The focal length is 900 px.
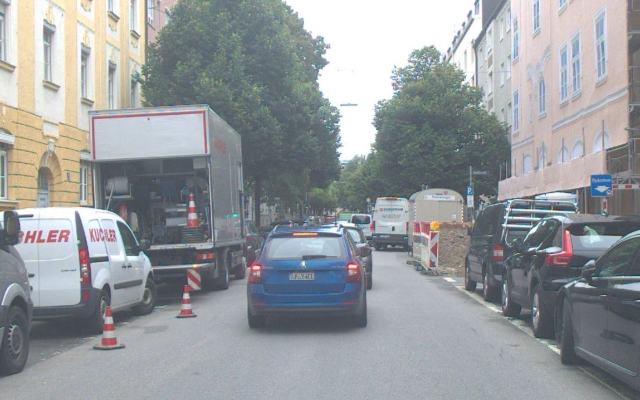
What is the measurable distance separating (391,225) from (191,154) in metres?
28.0

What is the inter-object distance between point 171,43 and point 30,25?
10504mm

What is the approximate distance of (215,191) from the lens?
62.9ft

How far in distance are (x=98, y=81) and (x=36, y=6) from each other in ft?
22.0

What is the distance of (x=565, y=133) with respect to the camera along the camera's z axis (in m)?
34.1

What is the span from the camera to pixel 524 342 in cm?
1149

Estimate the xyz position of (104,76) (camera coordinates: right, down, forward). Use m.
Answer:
(-8.49, -4.67, 35.94)

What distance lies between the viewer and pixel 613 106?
1092 inches

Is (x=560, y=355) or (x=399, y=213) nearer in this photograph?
(x=560, y=355)

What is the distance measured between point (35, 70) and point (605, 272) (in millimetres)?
23163

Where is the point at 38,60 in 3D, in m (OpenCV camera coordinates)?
(-8.86, -4.19, 28.70)

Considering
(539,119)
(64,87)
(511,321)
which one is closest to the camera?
(511,321)

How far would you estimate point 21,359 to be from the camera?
9.69 meters

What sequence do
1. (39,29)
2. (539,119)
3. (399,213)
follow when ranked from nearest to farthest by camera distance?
(39,29), (539,119), (399,213)

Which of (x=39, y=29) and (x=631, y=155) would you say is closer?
(x=631, y=155)

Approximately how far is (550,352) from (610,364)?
1.52 metres

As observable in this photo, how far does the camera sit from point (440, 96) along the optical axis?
54555 mm

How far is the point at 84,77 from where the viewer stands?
3435 cm

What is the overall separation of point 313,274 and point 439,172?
129 ft

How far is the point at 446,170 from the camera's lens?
52.5m

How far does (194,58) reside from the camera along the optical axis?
3681 cm

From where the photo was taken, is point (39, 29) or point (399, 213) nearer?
point (39, 29)

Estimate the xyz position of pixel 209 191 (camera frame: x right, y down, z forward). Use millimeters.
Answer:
(-2383, -164, 19512)
